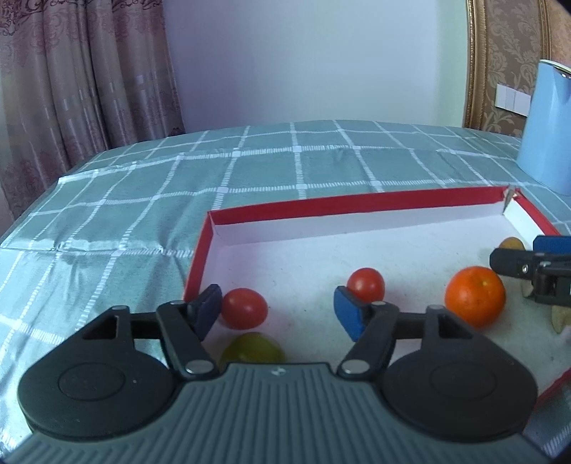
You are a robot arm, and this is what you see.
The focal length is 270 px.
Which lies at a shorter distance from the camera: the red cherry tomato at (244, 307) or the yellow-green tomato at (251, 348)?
the yellow-green tomato
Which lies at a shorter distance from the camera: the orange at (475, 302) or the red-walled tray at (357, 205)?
the orange
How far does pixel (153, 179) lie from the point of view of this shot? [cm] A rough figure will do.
approx. 35 centimetres
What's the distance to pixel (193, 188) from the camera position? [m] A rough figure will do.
approx. 0.31 metres
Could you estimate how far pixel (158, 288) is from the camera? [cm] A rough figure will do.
approx. 19 centimetres
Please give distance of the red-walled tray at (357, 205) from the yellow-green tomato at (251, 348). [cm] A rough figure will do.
approx. 14 centimetres
